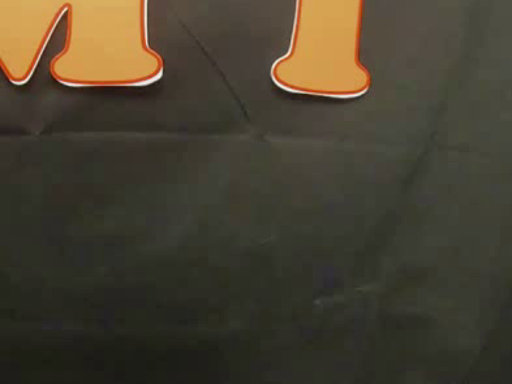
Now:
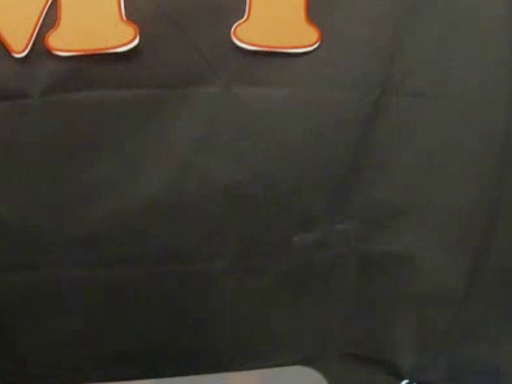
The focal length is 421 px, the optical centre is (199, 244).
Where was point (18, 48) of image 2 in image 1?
[18, 74]
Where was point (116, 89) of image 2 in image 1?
[132, 130]
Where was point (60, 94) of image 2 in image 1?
[66, 132]
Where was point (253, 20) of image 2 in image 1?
[297, 57]
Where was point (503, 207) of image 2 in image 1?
out of view
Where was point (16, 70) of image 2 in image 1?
[15, 100]
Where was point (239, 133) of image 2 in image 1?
[268, 188]
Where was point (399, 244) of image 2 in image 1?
[423, 307]
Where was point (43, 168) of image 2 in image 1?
[42, 215]
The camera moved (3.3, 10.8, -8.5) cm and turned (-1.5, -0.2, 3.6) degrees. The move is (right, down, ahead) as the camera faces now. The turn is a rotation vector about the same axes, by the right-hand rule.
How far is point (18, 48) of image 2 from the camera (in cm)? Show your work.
Same point in image 1: (18, 74)
Lens distortion: too large to triangulate
Depth by eye ≈ 61.4 cm
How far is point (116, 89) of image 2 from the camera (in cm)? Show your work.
Same point in image 1: (132, 130)
Lens distortion: too large to triangulate
Depth by eye ≈ 69.2 cm
